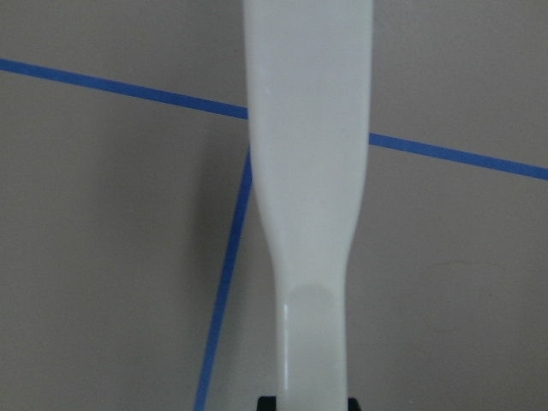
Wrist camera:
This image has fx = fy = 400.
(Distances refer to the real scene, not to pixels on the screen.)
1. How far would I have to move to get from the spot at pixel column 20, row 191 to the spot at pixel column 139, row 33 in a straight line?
approximately 17.9 cm
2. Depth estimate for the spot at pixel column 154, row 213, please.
approximately 36.3 cm
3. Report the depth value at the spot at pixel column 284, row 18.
approximately 12.2 cm
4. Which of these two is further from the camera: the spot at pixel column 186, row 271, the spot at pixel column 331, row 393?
the spot at pixel column 186, row 271
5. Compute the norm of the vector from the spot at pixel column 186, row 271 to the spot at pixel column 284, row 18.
approximately 28.7 cm
